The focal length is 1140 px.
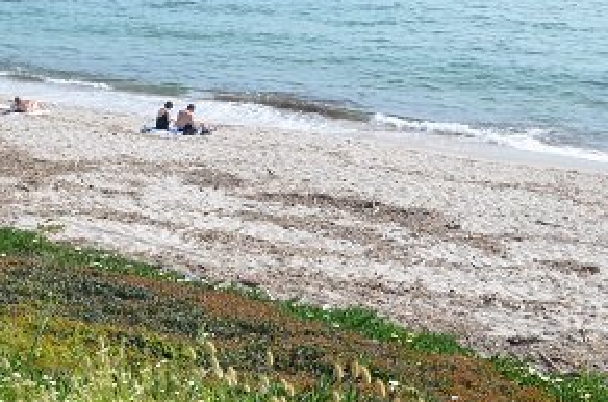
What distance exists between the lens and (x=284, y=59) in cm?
4526

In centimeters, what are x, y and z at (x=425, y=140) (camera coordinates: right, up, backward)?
(339, 168, -3175)

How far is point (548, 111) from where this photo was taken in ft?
116

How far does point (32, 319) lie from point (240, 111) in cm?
2503

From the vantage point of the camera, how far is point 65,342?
10.3m

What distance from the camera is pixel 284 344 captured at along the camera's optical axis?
1221cm

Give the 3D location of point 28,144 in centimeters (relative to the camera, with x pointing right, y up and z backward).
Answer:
(-666, 136, -2769)

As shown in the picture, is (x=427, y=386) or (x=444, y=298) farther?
(x=444, y=298)

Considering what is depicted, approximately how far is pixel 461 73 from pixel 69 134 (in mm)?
17091

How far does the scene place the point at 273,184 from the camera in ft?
79.2

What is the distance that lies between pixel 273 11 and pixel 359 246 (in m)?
40.6

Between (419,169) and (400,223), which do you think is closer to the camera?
(400,223)

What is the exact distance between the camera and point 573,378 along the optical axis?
13446mm

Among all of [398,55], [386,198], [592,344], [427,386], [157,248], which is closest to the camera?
[427,386]

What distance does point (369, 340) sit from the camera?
44.3ft

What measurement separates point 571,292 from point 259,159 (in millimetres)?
10593

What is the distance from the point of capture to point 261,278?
17973mm

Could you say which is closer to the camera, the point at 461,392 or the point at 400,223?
the point at 461,392

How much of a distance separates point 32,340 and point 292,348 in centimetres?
310

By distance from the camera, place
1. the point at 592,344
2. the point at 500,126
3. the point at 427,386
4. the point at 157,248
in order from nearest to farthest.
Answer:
the point at 427,386, the point at 592,344, the point at 157,248, the point at 500,126

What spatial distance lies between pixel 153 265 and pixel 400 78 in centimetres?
2422

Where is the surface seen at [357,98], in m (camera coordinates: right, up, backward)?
(1.76, 3.38, -37.77)

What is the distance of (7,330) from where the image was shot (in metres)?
10.2
